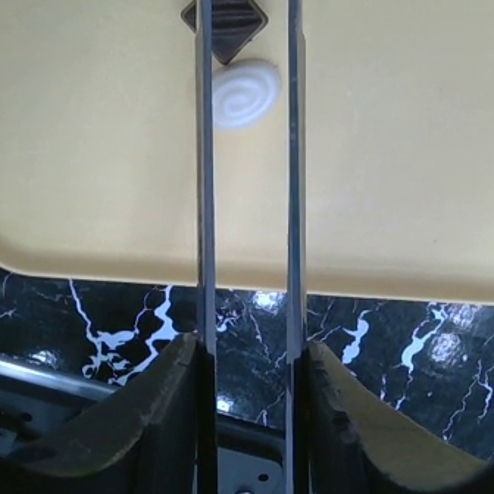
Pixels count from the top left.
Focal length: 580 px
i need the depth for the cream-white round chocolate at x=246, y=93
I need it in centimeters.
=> Roughly 24.0 cm.
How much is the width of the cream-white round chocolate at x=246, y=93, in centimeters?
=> 2.8 cm wide.
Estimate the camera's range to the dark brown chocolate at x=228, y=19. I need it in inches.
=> Close to 8.8 in.
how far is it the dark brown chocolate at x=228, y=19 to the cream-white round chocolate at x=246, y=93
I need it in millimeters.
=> Roughly 30 mm in a straight line.
